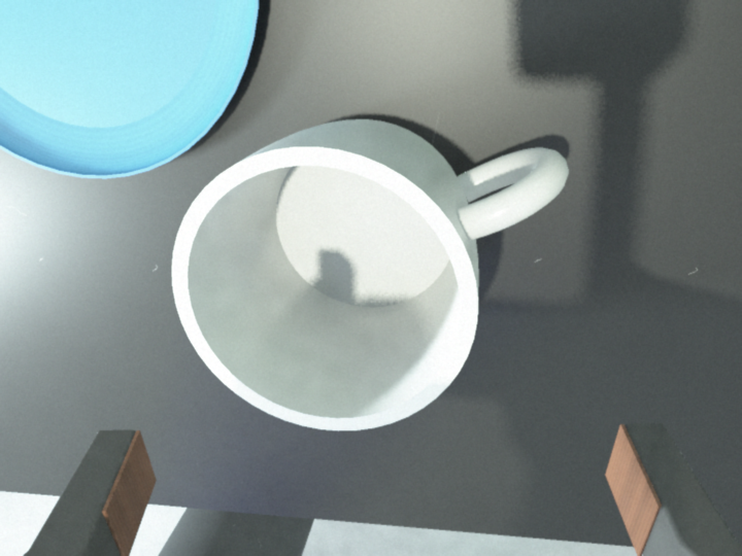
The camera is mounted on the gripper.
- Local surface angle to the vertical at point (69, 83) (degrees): 90°
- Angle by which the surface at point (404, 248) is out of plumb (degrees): 90°
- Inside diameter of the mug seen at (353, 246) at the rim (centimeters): 8.2 cm
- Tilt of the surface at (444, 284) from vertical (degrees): 7°
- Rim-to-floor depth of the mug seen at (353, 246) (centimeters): 7.0 cm
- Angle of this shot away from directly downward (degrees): 26°
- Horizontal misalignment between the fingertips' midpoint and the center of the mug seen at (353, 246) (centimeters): 2.8 cm
